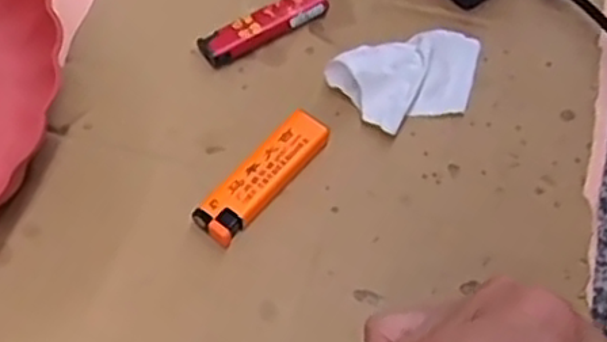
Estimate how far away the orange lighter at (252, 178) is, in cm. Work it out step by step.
Edges: (317, 119), (207, 234)
Actual size: about 7.8 cm
Size in pixels = sqrt((317 - 207)^2 + (234 - 119)^2) = 159 px
Focal length: about 840 px
Distance from the camera = focal length * actual size / size in pixels = 840 * 7.8 / 159 = 41.2 cm
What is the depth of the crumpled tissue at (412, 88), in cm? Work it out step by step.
Edges: (326, 82), (481, 47)
Actual size: about 8.3 cm
Size in pixels = sqrt((481 - 326)^2 + (82 - 47)^2) = 159 px
Distance from the camera = focal length * actual size / size in pixels = 840 * 8.3 / 159 = 43.8 cm
